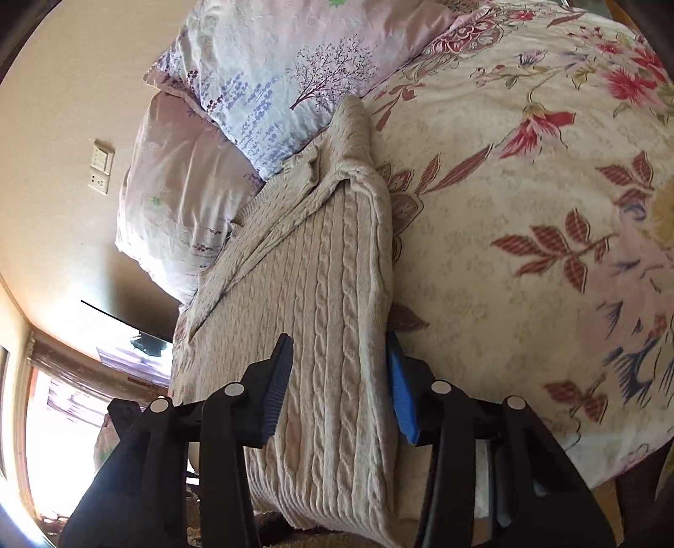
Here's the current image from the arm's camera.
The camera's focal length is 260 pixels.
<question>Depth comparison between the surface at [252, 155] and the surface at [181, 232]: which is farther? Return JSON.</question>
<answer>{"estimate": "surface at [181, 232]"}</answer>
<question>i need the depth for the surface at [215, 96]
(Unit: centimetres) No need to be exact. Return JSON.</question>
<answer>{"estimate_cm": 31}</answer>
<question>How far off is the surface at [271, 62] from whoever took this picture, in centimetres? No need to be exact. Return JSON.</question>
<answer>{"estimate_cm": 25}</answer>
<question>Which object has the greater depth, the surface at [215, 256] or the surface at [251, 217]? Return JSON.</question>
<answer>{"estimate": "surface at [215, 256]"}</answer>
